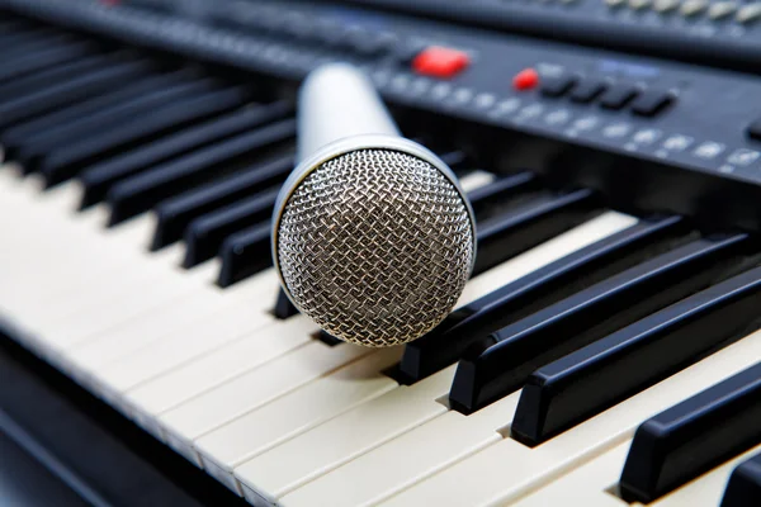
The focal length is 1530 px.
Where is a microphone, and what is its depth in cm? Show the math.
Location: (369, 218)
Edge pixels: (329, 64), (402, 342)
Span in the image = sqrt((402 - 329)^2 + (342 - 64)^2) = 287 px
True span ≈ 6.9 cm
Depth = focal length * true span / span in the image = 1530 * 6.9 / 287 = 36.8 cm
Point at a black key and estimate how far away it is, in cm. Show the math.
Location: (586, 318)
Edge pixels: (449, 394), (746, 237)
Span in the image = sqrt((746 - 449)^2 + (394 - 237)^2) = 336 px
True span ≈ 8.5 cm
Depth = focal length * true span / span in the image = 1530 * 8.5 / 336 = 38.7 cm
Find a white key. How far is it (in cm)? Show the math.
Location: (253, 391)
Edge pixels: (166, 434), (367, 347)
Span in the image = sqrt((367 - 166)^2 + (434 - 347)^2) = 219 px
True span ≈ 5.8 cm
Depth = focal length * true span / span in the image = 1530 * 5.8 / 219 = 40.5 cm
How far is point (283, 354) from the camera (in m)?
0.422
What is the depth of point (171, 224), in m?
0.511
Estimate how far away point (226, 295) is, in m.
0.466
